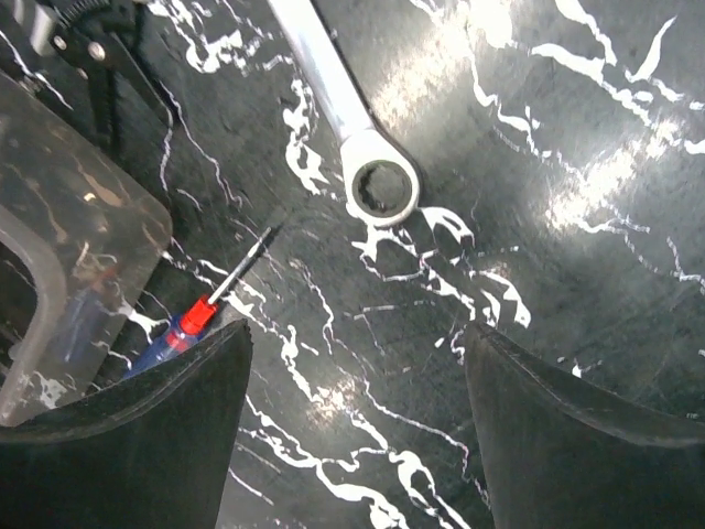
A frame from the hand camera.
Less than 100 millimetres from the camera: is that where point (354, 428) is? No
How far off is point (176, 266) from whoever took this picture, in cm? It's roughly 28.0 centimetres from the lens.
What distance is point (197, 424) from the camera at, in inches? Maybe 4.0 inches.
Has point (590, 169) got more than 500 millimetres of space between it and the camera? No
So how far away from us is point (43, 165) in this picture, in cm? Around 28.1 centimetres.
